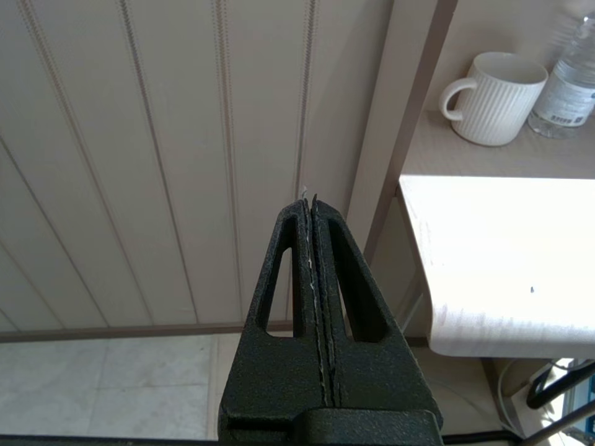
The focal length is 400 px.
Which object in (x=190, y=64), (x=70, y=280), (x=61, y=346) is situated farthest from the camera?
(x=61, y=346)

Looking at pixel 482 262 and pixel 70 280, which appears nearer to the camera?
pixel 482 262

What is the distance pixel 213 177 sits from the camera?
0.762 meters

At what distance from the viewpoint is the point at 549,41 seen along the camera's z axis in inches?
22.99

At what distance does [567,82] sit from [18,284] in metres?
1.190

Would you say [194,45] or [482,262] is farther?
[194,45]

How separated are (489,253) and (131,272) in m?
0.804

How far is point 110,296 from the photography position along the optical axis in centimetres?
102.6

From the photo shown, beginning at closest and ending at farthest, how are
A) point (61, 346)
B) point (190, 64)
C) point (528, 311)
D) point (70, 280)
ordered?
point (528, 311)
point (190, 64)
point (70, 280)
point (61, 346)

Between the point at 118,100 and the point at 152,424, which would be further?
the point at 152,424

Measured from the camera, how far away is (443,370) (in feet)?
3.776

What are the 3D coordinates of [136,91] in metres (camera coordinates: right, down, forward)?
(-0.256, -0.207, 0.624)

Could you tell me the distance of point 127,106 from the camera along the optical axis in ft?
2.101

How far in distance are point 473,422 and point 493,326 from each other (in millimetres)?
809

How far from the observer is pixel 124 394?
1.056 metres

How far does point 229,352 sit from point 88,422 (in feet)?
1.318

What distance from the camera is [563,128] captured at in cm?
60.2

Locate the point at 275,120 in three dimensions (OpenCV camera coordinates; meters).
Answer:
(-0.040, -0.172, 0.684)

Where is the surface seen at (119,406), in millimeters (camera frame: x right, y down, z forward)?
(-477, 489, 1036)

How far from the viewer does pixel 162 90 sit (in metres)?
0.626

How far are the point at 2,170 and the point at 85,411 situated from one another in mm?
676

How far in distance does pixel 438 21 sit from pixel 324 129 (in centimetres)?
33.0

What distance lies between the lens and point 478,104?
0.559 metres
